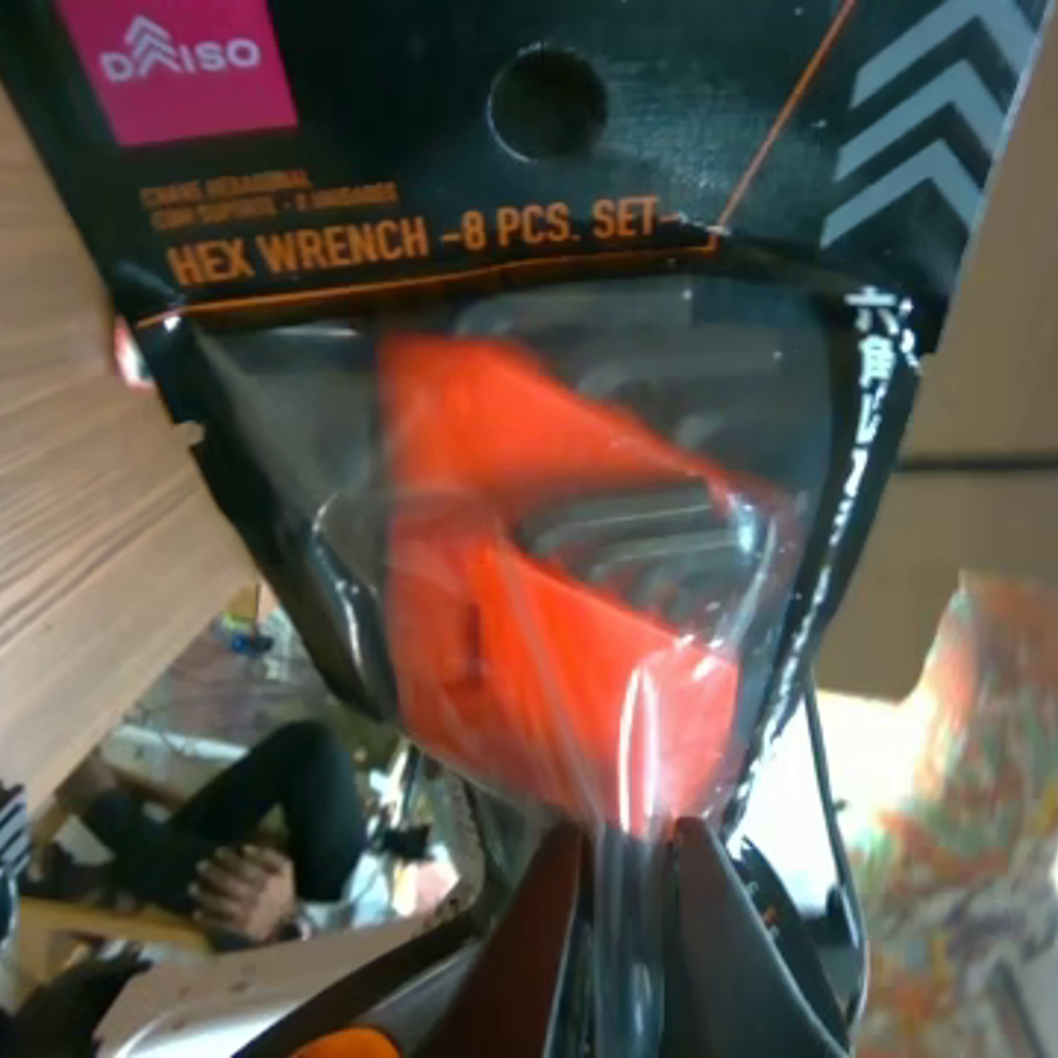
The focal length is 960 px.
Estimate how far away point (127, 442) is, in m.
0.608
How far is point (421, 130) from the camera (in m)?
0.084
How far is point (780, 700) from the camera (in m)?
0.100
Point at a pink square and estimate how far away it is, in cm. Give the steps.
Pixel: (177, 57)
Opposite edges: (88, 74), (278, 51)
Apparent size = sqrt((278 - 88)^2 + (74 - 51)^2) = 191 px
Actual size: about 1.6 cm
Distance = focal length * actual size / apparent size = 960 * 1.6 / 191 = 8.0 cm
